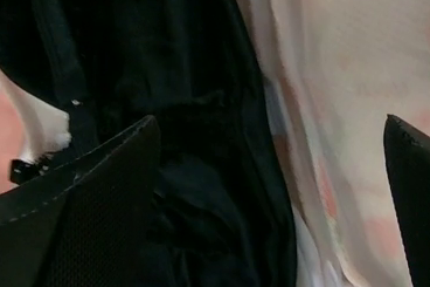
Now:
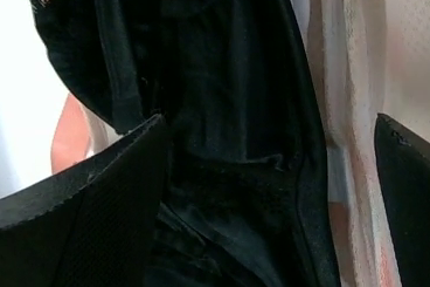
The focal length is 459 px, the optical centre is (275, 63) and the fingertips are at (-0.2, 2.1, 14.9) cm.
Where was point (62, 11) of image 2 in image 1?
out of view
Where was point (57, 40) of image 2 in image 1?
out of view
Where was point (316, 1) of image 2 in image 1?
out of view
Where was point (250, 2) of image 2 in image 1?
out of view
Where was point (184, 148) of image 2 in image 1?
[130, 108]
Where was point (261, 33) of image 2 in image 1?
out of view
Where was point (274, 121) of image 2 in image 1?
[212, 61]
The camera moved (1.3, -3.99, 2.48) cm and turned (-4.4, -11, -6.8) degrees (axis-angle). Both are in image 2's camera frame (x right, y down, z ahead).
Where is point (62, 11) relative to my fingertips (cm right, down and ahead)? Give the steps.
In image 1: out of view, so can't triangulate
Estimated depth: about 20.8 cm
Right of the camera: about -9.8 cm
Down from the camera: about -2.4 cm
From the fingertips = (right, down, depth) - fingertips = (-9.8, -2.4, 20.8) - (-0.2, 2.1, 14.9) = (-9.6, -4.5, 5.9) cm
If I closed now, would that point be between the fingertips? no
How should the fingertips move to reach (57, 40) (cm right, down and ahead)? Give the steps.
In image 1: out of view, so can't triangulate
Estimated depth: about 21.0 cm
Right of the camera = (x - centre x) * depth / focal length = (57 - 275) * 21.0 / 459 = -10.0 cm
Down from the camera = (y - centre y) * depth / focal length = (40 - 63) * 21.0 / 459 = -1.1 cm
From the fingertips = (right, down, depth) - fingertips = (-10.0, -1.1, 21.0) - (-0.2, 2.1, 14.9) = (-9.8, -3.2, 6.1) cm
If I closed now, would that point be between the fingertips? no
